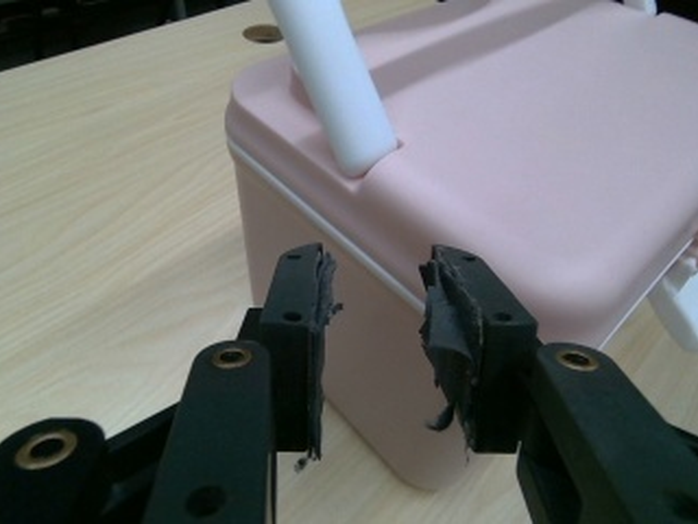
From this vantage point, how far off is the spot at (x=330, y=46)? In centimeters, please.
The range from the camera to the spot at (x=330, y=46) is 12.8 centimeters.

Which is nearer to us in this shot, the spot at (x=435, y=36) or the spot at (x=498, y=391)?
Depth-wise, of the spot at (x=435, y=36) and the spot at (x=498, y=391), the nearer is the spot at (x=498, y=391).

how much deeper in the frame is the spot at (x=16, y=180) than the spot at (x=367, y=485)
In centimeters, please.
From the camera, the spot at (x=16, y=180) is more distant than the spot at (x=367, y=485) by 11.4 centimeters.

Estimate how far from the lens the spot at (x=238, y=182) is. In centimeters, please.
In camera coordinates, the spot at (x=238, y=182) has a depth of 19.6 centimeters.

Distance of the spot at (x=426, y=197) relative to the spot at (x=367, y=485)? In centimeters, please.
The distance from the spot at (x=367, y=485) to the spot at (x=426, y=197) is 15.2 centimeters.

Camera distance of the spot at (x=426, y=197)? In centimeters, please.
Looking through the camera, the spot at (x=426, y=197) is about 13.5 centimeters away.

